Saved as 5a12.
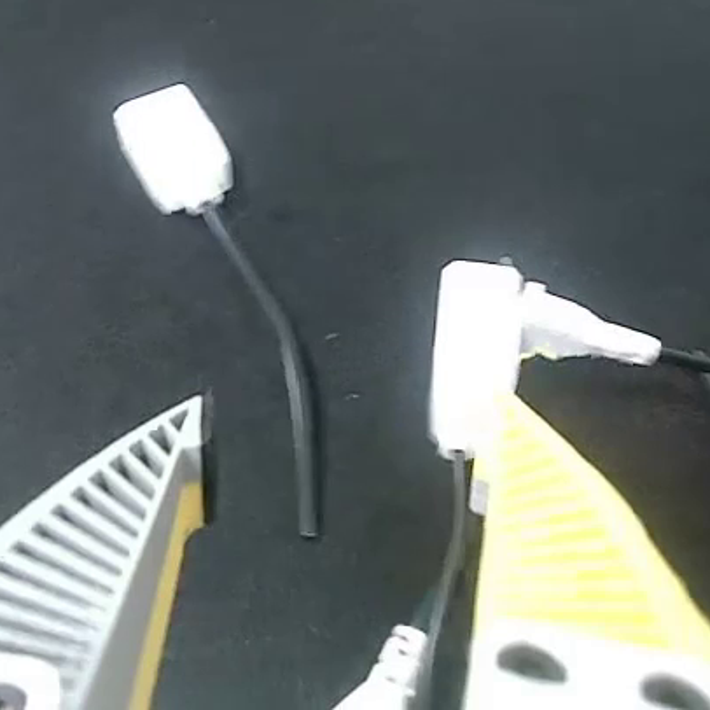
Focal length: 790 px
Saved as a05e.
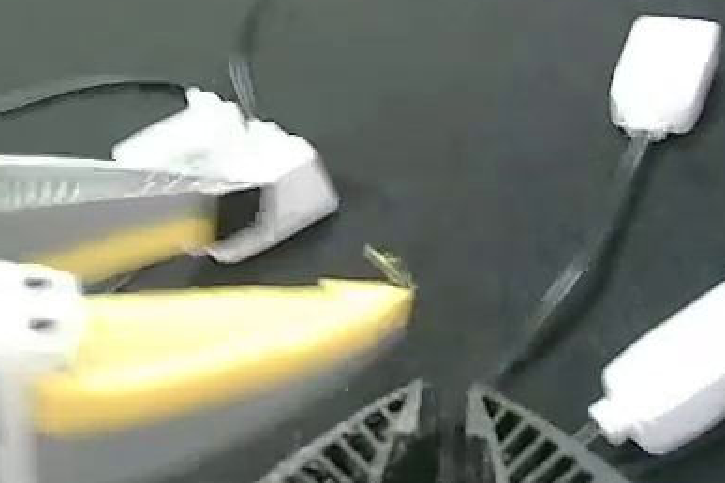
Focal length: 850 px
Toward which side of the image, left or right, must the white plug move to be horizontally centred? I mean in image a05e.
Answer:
left
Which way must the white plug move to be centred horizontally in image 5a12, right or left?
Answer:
right
